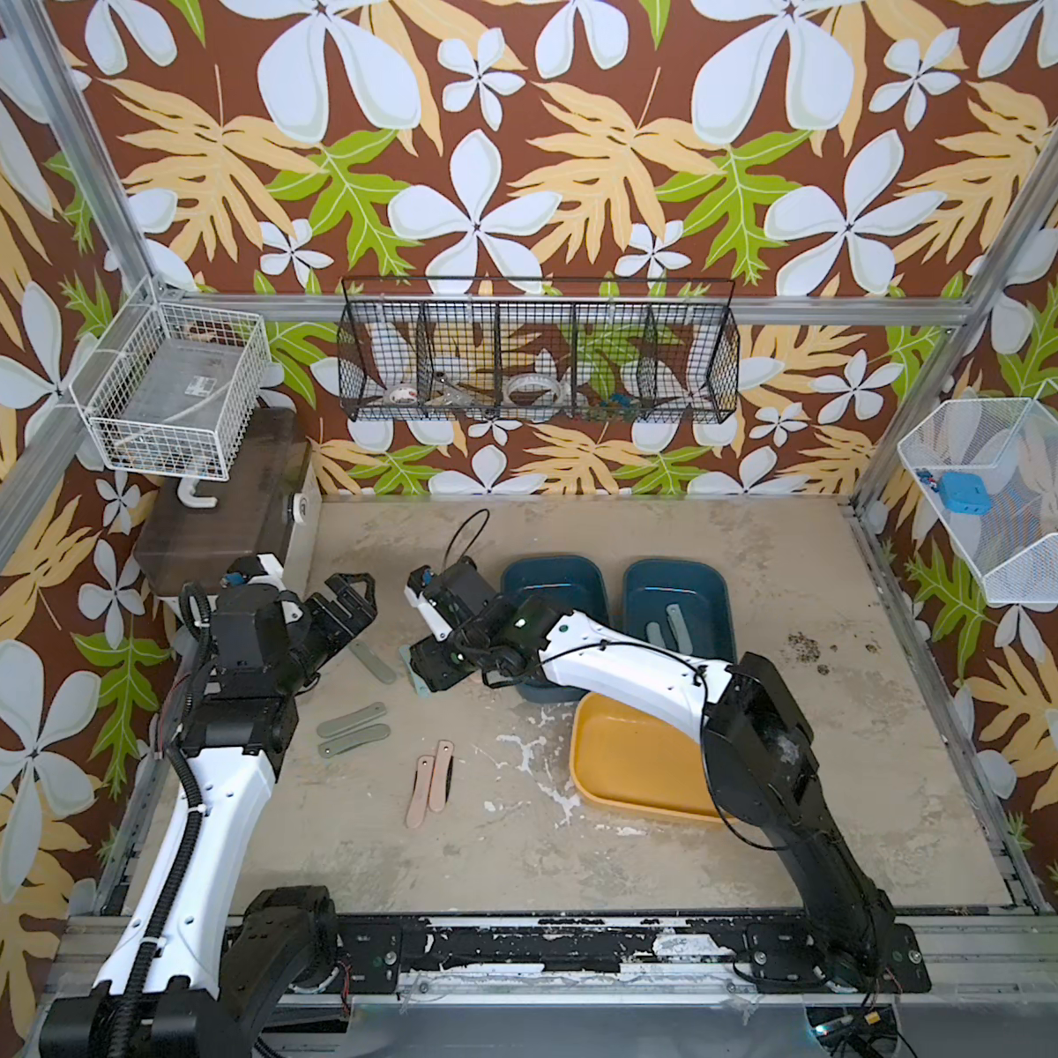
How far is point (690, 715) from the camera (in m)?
0.541
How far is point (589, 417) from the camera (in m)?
0.956
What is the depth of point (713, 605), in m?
1.048
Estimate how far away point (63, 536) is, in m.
0.771
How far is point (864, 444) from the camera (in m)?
1.175
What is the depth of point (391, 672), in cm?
100.2
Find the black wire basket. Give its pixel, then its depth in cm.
(389, 371), 101.9 cm
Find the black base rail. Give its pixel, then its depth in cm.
(581, 953), 76.2 cm
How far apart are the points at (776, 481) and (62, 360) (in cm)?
114.5
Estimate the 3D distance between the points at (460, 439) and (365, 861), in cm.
70.0
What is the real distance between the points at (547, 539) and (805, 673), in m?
0.477
